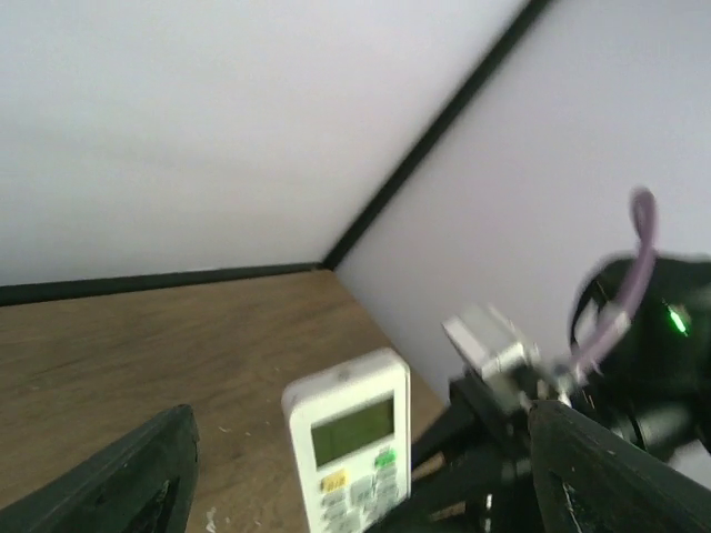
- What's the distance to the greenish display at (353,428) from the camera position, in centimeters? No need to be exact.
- The greenish display at (353,428) sits about 18 centimeters away.
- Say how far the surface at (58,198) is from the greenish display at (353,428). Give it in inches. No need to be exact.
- Around 16 inches, point to point.
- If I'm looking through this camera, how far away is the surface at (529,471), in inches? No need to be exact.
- About 8 inches from the camera.
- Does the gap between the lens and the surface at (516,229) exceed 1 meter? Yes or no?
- No.
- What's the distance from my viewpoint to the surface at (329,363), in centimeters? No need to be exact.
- That's 69 centimeters.
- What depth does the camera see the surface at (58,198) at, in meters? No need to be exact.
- The camera is 0.43 meters from the surface at (58,198).
